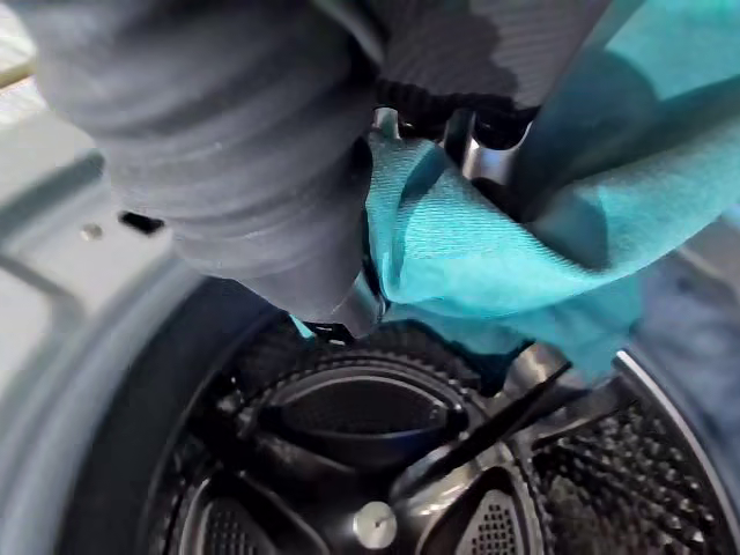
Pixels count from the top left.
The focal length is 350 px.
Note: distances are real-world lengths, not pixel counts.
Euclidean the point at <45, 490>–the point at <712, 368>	31 cm.
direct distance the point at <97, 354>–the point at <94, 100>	14 cm.
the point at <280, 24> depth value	4 cm.
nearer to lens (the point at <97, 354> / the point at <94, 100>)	The point at <94, 100>.
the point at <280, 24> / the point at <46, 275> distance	18 cm.
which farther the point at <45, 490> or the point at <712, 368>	The point at <712, 368>.
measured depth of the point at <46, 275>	16 cm.
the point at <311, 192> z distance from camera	7 cm.
